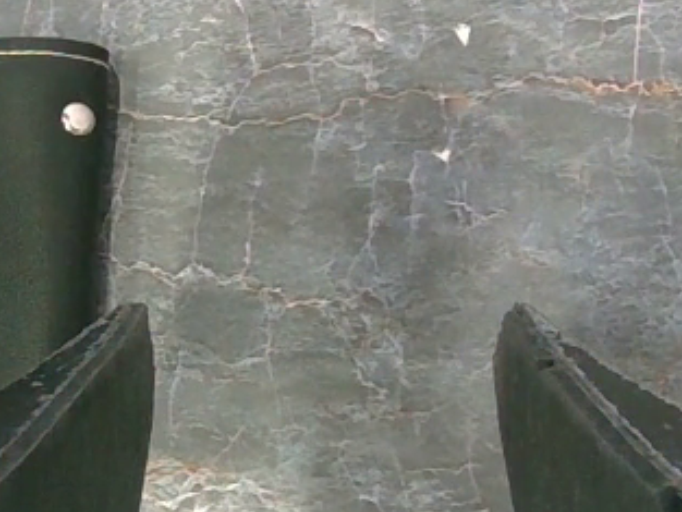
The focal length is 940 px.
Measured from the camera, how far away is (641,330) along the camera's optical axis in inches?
6.56

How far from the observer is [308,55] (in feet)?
0.619

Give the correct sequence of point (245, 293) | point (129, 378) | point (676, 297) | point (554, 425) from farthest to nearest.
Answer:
1. point (245, 293)
2. point (676, 297)
3. point (129, 378)
4. point (554, 425)

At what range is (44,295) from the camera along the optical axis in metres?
0.180

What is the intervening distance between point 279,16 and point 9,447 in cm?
12.4

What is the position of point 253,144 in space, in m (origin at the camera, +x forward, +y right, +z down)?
(0.189, -0.018, -0.023)

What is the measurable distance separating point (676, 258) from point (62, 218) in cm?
11.4

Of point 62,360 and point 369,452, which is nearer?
point 62,360

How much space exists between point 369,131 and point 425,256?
2.7 centimetres

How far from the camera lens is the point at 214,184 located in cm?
19.0

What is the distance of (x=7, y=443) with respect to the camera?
0.090 m

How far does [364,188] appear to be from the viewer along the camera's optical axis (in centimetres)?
18.2

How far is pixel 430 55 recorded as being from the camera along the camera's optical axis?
0.597 ft

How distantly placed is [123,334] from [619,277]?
89mm

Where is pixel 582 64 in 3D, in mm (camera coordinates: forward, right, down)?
(175, 45, -36)

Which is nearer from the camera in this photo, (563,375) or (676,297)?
(563,375)

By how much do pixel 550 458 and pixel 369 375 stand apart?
0.069 metres

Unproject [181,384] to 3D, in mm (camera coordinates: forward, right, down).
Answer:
(187, -31, 25)

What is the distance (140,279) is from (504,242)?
7.3 centimetres

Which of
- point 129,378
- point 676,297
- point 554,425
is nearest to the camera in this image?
point 554,425

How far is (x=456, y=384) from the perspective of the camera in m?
0.173

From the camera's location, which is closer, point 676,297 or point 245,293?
point 676,297

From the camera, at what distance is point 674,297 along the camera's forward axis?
0.544ft
